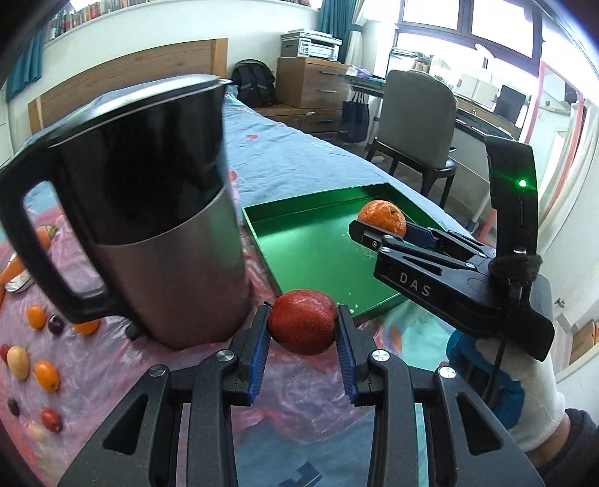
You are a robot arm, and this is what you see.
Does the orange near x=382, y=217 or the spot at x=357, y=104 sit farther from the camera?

spot at x=357, y=104

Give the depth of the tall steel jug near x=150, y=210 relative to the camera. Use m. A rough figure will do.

0.11

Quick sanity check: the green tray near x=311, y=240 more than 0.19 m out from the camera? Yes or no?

yes

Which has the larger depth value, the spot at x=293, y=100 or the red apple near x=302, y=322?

spot at x=293, y=100

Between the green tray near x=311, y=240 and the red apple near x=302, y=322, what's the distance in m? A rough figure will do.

0.25

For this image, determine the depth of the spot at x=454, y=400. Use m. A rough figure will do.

0.05

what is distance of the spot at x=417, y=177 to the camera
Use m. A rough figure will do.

1.76

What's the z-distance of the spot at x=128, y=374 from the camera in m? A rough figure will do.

0.17

